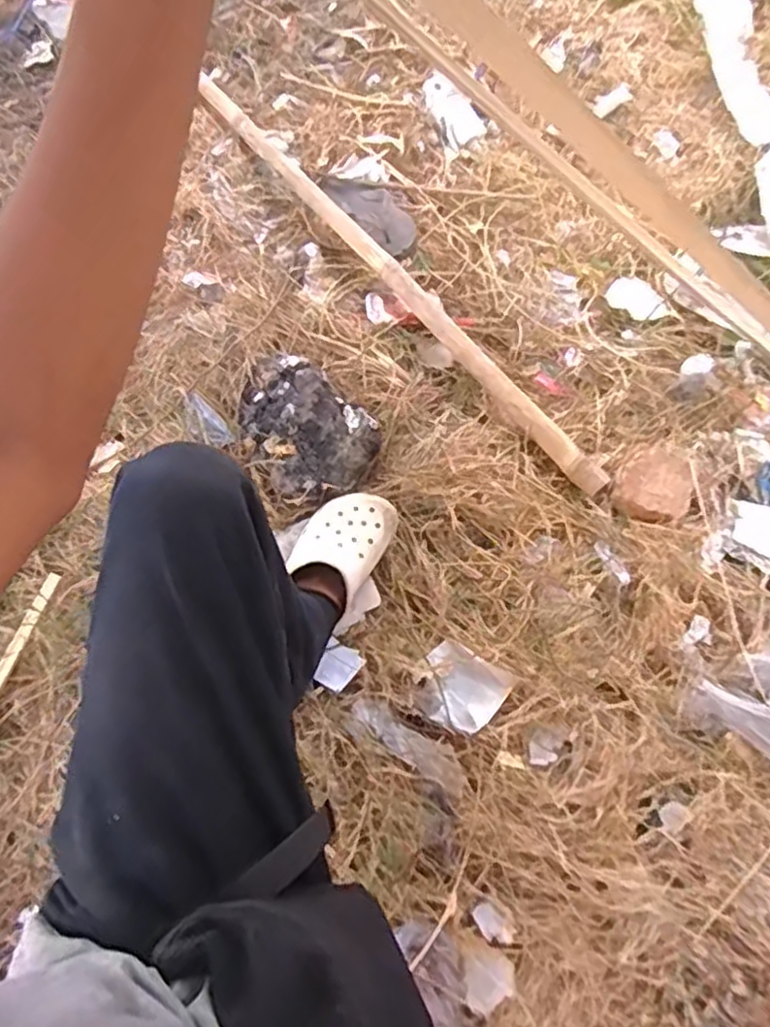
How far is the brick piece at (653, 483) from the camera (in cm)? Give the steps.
Endpoints: (612, 488), (695, 487)
True size ~ 11.4 cm
Apparent size = sqrt((695 - 612)**2 + (488 - 487)**2) = 83 px
Focal length ~ 670 px
Depth = focal length * true size / apparent size = 670 * 11.4 / 83 = 92.0 cm
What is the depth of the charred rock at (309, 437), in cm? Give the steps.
Endpoints: (295, 355), (295, 502)
True size ~ 21.1 cm
Apparent size = 502 - 355 = 147 px
Depth = focal length * true size / apparent size = 670 * 21.1 / 147 = 96.2 cm
